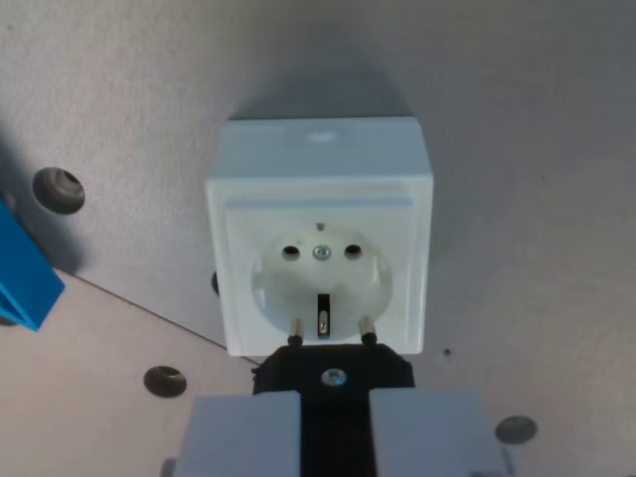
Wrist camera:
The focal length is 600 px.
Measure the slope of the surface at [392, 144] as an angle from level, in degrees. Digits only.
87
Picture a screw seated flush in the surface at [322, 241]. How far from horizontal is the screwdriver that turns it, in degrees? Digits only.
76
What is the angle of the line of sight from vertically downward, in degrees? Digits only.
30
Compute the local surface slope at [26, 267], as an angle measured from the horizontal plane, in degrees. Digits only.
88
